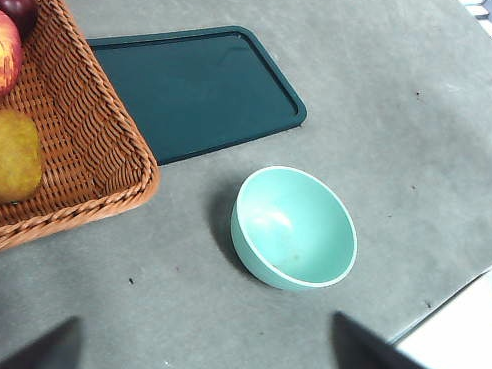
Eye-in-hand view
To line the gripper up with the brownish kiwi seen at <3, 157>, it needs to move 14.6 cm left.
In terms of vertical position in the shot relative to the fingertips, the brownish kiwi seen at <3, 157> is further up.
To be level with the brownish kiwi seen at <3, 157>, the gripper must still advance 21.1 cm.
